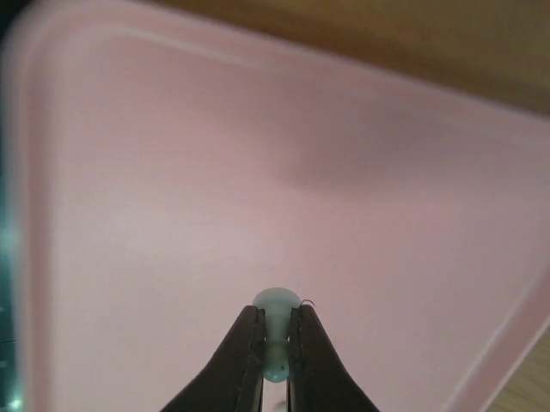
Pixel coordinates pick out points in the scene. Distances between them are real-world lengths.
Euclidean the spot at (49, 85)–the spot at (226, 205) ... 0.075 m
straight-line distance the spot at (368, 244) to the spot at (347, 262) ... 0.012 m
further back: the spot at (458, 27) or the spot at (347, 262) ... the spot at (347, 262)
